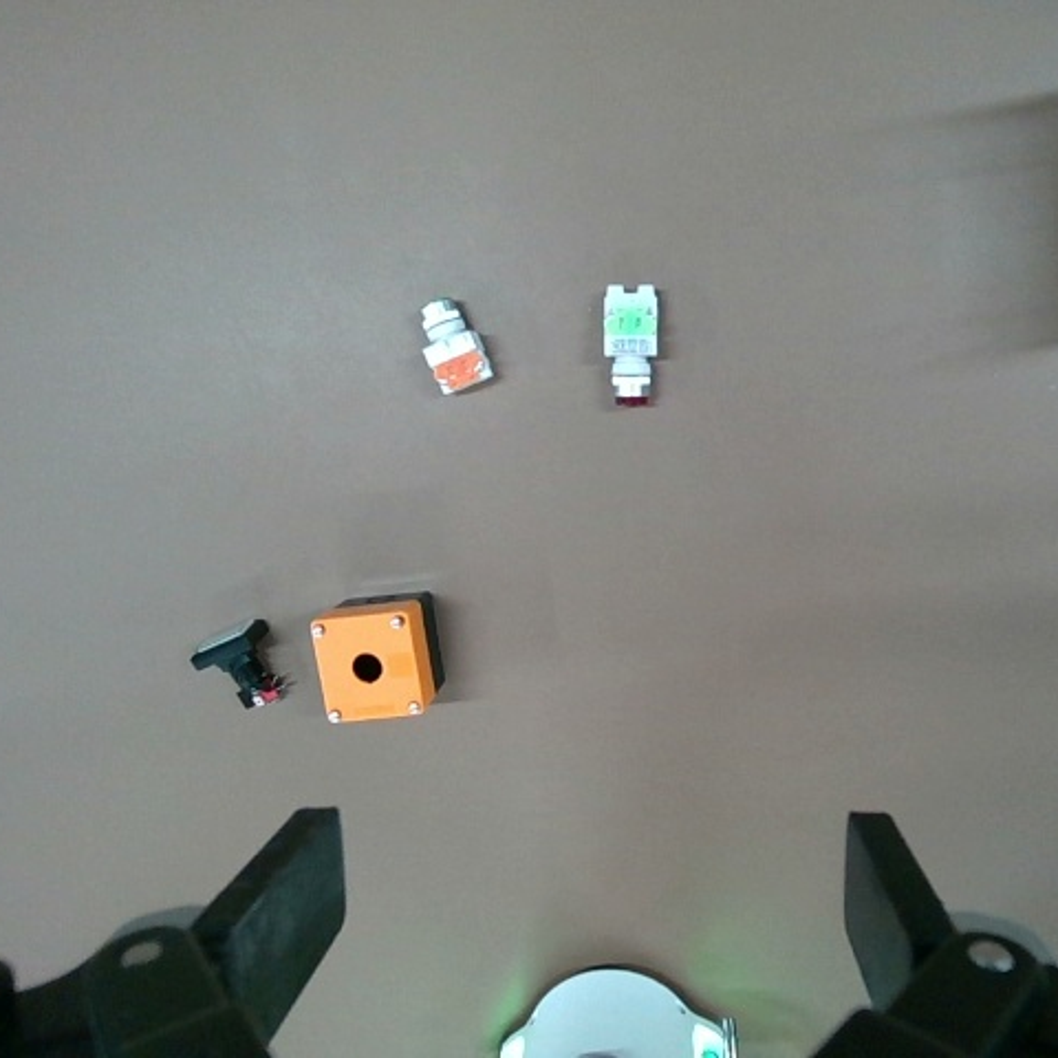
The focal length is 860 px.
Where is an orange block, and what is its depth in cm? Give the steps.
Pixel: (373, 644)
Opposite edges: (370, 597), (385, 717)
Span in pixels = √((385 - 370)² + (717 - 597)²) = 121 px
Actual span ≈ 8.7 cm
Distance = focal length × actual span / span in pixels = 860 × 8.7 / 121 = 61.8 cm
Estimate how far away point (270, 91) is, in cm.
59.7
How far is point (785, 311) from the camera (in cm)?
62.0
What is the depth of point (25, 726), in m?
0.682
